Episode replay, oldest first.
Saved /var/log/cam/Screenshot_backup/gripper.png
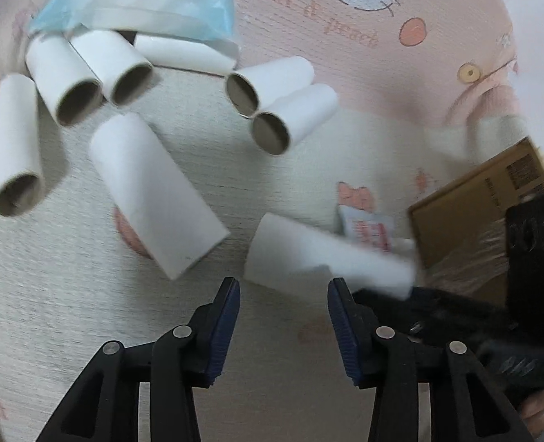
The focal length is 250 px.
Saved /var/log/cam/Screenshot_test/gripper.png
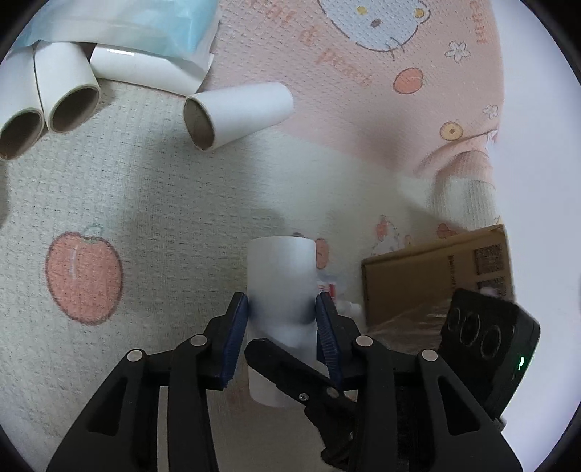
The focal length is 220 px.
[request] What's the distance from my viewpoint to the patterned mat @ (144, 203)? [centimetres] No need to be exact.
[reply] 12
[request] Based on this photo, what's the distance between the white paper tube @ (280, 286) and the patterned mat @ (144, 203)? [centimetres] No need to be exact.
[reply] 10
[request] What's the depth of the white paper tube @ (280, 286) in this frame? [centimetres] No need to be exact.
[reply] 12
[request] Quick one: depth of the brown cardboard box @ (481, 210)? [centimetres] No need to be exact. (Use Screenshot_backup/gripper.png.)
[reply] 20
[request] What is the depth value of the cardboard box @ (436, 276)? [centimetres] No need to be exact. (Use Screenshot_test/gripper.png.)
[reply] 21
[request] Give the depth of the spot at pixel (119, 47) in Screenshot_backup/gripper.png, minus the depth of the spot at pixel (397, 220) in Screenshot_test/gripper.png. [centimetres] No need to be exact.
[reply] -28
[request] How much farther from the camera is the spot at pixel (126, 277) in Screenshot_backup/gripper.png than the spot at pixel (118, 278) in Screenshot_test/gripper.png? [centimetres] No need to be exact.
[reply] 3
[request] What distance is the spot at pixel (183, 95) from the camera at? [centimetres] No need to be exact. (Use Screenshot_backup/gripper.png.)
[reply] 19
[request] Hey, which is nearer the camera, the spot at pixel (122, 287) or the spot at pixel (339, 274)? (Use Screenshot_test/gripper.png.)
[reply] spot at pixel (122, 287)
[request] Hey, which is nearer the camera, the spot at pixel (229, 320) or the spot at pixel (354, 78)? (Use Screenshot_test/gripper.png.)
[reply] spot at pixel (229, 320)
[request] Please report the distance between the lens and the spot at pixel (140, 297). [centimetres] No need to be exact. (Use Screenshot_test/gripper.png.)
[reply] 12
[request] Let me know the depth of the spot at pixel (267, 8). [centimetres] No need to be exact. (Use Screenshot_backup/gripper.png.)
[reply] 20
